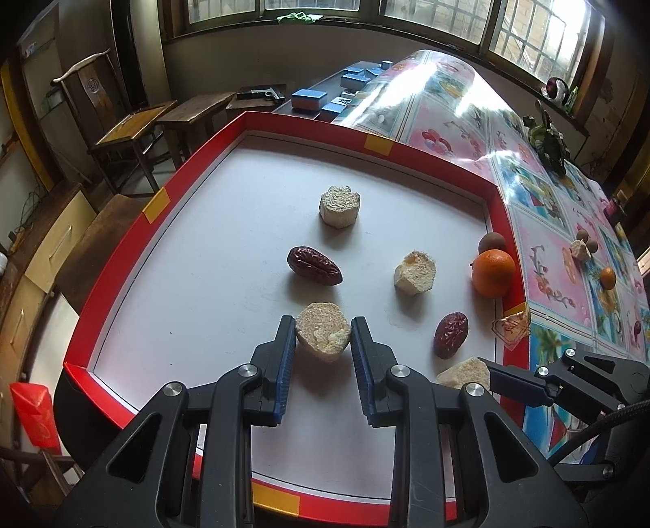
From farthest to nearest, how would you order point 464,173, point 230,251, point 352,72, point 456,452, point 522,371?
1. point 352,72
2. point 464,173
3. point 230,251
4. point 522,371
5. point 456,452

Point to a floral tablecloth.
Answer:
(549, 252)

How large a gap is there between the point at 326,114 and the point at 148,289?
0.272 meters

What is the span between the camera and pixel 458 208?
203mm

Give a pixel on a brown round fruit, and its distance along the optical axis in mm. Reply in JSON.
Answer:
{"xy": [492, 243], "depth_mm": 159}

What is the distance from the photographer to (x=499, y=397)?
114mm

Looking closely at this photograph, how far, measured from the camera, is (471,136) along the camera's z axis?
289mm

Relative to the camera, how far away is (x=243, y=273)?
0.482 ft

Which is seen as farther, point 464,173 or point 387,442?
point 464,173

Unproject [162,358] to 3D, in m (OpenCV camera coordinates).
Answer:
(-0.091, 0.053, 0.114)

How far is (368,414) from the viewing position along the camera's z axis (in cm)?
7.0

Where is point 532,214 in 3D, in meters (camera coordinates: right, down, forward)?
(0.266, -0.064, 0.229)

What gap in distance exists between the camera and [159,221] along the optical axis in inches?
5.86

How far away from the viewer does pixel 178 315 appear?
0.129 meters

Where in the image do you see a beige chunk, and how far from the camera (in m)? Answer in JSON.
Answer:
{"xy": [323, 335], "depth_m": 0.113}

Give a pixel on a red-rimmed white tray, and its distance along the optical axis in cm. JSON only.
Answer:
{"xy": [163, 195], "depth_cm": 14.5}

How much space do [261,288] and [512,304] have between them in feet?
0.560

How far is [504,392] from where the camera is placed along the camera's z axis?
0.323 ft

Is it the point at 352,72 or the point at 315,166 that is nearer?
the point at 315,166

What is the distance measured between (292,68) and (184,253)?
4.615ft

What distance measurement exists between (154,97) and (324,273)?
1.779m

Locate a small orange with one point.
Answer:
[607,278]
